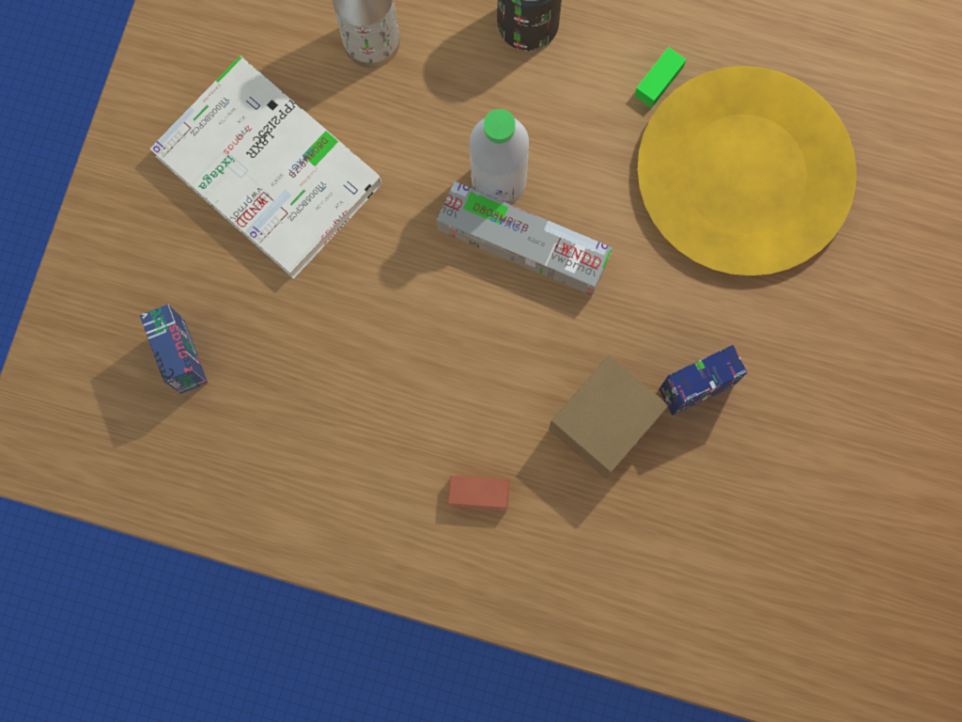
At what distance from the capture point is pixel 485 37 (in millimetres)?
1549

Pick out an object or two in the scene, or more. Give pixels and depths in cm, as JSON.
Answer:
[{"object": "block", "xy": [478, 493], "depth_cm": 143.5}, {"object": "box", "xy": [173, 349], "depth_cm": 140.9}]

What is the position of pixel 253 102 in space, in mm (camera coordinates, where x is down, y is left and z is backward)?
(-273, 240, -1510)

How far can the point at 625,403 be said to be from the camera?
1.409 m

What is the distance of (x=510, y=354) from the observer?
1485 millimetres

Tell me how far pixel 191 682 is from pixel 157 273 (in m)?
0.782

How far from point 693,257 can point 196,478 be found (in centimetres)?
55.9

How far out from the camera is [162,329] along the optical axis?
4.636 feet

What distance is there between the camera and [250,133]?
1.504 meters

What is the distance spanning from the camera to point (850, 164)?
1.501 metres

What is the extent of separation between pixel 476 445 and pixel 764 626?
341mm

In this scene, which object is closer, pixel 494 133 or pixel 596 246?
pixel 494 133

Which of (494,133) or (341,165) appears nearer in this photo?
(494,133)

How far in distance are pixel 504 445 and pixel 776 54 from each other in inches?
20.26

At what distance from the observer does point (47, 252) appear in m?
1.510

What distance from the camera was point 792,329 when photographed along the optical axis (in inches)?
58.55

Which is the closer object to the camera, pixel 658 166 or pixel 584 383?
pixel 584 383

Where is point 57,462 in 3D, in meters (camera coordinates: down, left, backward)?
(0.104, 0.434, -1.469)
